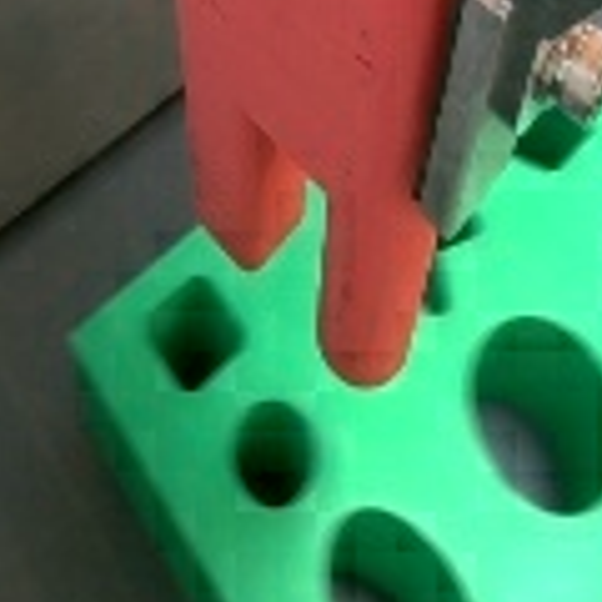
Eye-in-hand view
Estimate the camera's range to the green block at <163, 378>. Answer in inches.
About 10 inches.
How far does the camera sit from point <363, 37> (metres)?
Roughly 0.12 metres.
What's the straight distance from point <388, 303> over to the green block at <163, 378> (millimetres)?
They're about 107 millimetres apart.
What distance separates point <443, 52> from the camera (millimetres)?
Looks like 116 millimetres.
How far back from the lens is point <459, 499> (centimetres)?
About 25 centimetres from the camera.
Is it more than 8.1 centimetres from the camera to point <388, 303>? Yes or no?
Yes.
